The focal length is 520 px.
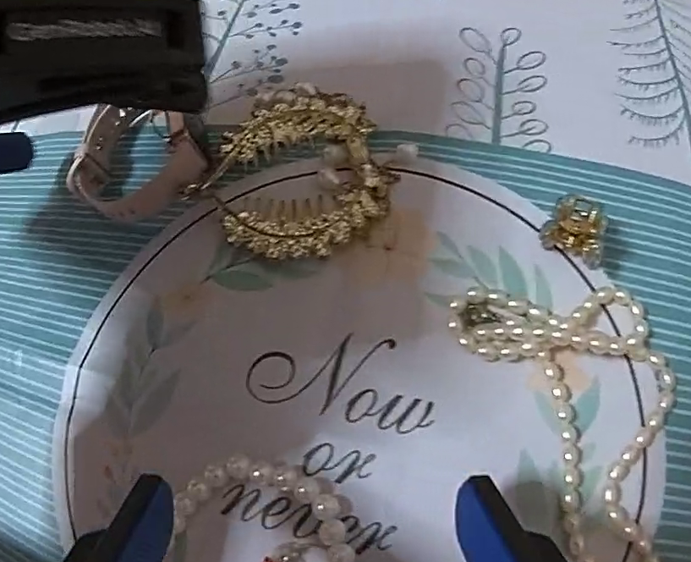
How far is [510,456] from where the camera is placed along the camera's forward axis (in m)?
0.137

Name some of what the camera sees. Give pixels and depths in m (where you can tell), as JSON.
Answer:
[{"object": "pearl necklace", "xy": [567, 432]}, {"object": "small gold clip", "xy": [574, 225], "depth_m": 0.148}, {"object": "gold leaf hair comb", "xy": [309, 233], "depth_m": 0.175}, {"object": "round printed mat", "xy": [313, 373], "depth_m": 0.158}]

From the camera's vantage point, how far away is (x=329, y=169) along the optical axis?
7.25 inches

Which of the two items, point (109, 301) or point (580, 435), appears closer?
point (580, 435)

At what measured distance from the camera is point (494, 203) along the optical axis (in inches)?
6.76

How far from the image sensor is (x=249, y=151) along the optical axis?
0.195 metres

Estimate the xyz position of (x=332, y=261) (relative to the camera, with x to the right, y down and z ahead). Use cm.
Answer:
(-0.4, -0.7, 17.3)

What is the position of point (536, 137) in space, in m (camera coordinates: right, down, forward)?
(0.071, -0.055, 0.180)

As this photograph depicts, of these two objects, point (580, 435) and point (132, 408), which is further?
point (132, 408)

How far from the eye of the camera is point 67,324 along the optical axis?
18.5cm

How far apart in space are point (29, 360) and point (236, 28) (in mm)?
186

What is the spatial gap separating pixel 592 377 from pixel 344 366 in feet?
0.251

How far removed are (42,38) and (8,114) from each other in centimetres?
2.9

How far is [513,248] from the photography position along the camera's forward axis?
164 mm

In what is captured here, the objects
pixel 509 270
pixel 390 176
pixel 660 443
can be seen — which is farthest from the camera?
pixel 390 176

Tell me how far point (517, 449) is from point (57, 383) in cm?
16.6

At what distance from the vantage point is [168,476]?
153mm

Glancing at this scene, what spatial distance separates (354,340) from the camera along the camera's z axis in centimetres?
16.0
